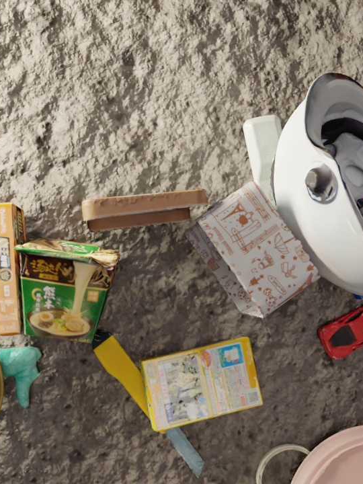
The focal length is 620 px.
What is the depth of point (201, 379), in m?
0.746
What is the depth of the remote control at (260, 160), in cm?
80.3
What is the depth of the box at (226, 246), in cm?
71.1
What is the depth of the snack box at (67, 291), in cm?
73.3
